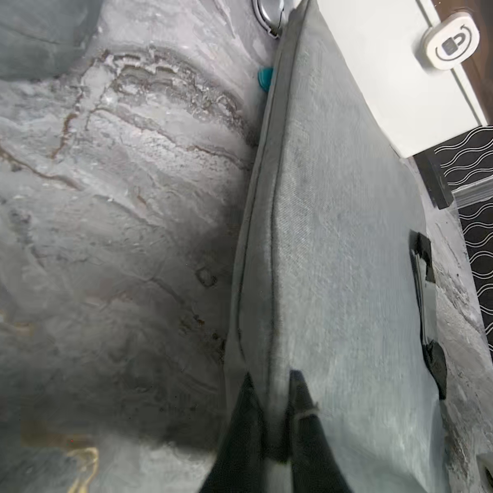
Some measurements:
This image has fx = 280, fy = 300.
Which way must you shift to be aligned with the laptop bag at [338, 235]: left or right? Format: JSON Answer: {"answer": "right"}
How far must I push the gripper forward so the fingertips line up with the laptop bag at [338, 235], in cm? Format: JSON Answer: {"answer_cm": 10.7}
